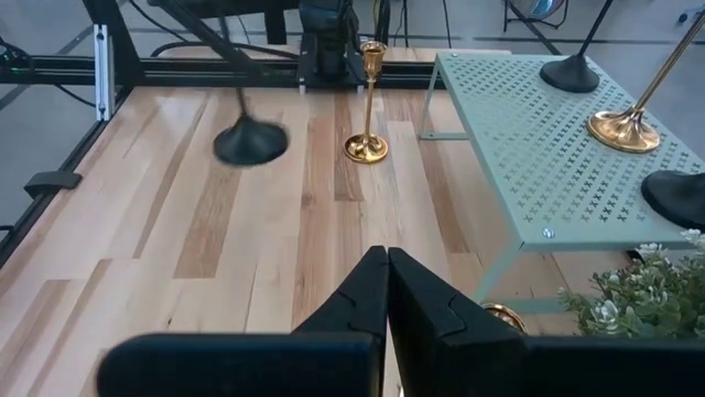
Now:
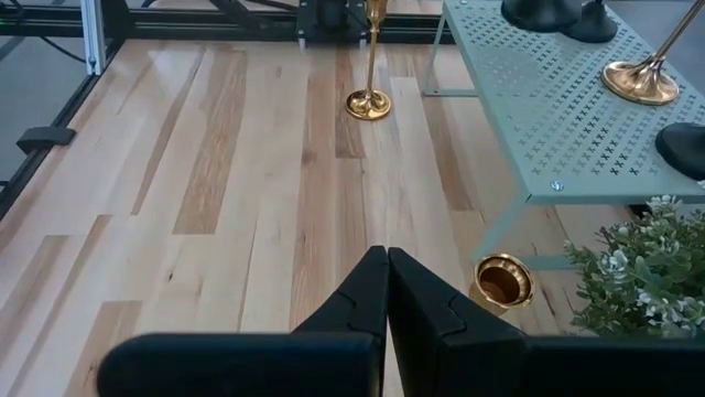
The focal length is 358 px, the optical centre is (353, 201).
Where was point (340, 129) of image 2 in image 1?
[339, 172]
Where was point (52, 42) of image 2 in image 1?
[66, 89]
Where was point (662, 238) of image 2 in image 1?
[651, 288]
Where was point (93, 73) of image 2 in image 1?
[101, 119]
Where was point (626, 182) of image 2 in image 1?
[614, 229]
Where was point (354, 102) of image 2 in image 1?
[352, 145]
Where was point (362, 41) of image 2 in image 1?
[360, 87]
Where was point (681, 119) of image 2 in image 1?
[664, 167]
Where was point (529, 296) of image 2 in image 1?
hidden
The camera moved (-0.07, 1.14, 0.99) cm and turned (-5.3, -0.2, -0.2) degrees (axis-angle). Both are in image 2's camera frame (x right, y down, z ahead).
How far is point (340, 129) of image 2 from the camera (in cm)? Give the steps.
In image 1: (339, 172)
Lens distortion: small
Without the rotation = (339, 172) rotated by (5.3, 0.2, 0.2) degrees = (340, 138)
Shift in y = 138 - 129 = 9 px, too small to triangulate
Depth ≈ 49.6 cm
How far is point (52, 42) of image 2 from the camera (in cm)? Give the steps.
In image 1: (66, 89)
Lens distortion: small
Without the rotation = (66, 89) rotated by (5.3, 0.2, 0.2) degrees = (59, 51)
Shift in y = 51 - 42 = 9 px, too small to triangulate
Depth ≈ 60.0 cm
